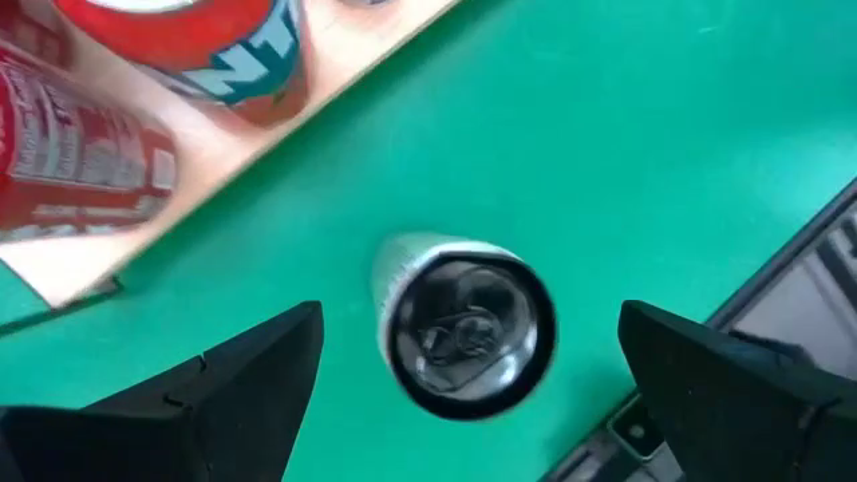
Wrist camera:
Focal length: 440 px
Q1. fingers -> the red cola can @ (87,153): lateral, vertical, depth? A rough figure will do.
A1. 13 cm left, then 4 cm up, then 5 cm forward

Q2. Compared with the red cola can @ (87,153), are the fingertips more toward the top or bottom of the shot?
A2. bottom

